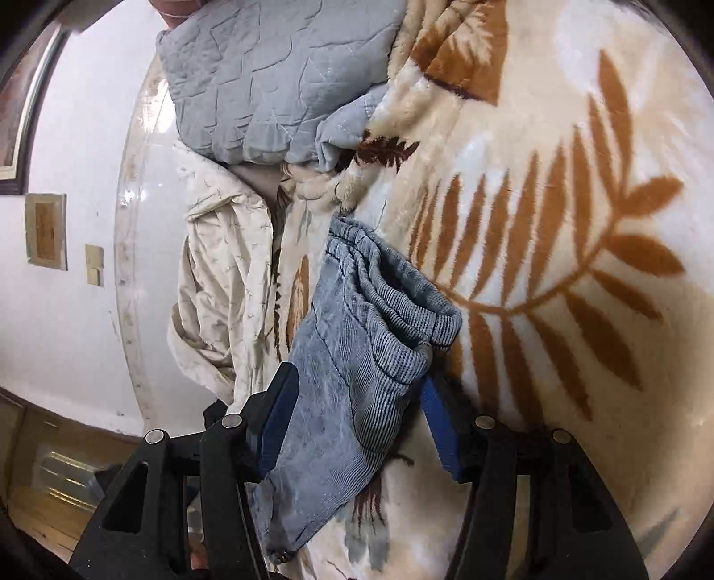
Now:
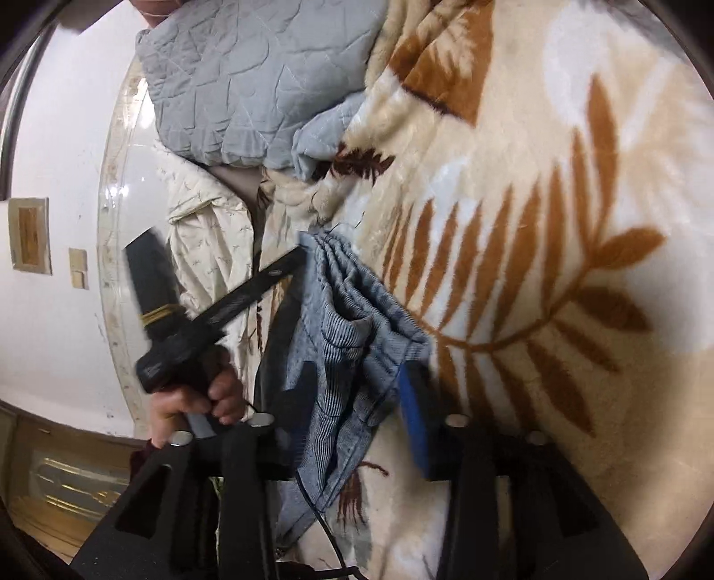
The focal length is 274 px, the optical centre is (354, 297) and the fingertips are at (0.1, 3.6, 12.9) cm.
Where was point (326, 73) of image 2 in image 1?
[350, 65]
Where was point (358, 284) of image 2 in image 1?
[384, 266]
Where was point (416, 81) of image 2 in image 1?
[438, 70]
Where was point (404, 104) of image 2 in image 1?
[426, 92]
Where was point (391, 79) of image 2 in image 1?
[413, 69]
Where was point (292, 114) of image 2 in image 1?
[316, 106]
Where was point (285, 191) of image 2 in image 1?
[307, 185]
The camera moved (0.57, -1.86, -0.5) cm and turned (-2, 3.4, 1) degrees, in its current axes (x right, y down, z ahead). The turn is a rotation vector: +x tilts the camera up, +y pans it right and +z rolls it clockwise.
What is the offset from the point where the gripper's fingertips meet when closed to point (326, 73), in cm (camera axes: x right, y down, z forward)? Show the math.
In image 1: (350, 65)
Lens distortion: too large to triangulate
Estimated depth ≈ 16.4 cm
Right of the camera ≈ -2.2 cm
Down from the camera ≈ -17.9 cm
Offset = (right, down, depth) - fingertips = (-2.2, -17.9, 16.4) - (0.1, 3.6, 12.9) = (-2.3, -21.5, 3.5) cm
Between the fingers? no
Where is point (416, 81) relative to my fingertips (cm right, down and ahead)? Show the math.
In image 1: (438, 70)
Lens distortion: too large to triangulate
Estimated depth ≈ 13.4 cm
Right of the camera ≈ 4.0 cm
Down from the camera ≈ -14.1 cm
Offset = (right, down, depth) - fingertips = (4.0, -14.1, 13.4) - (0.1, 3.6, 12.9) = (3.9, -17.7, 0.5) cm
Between the fingers? no
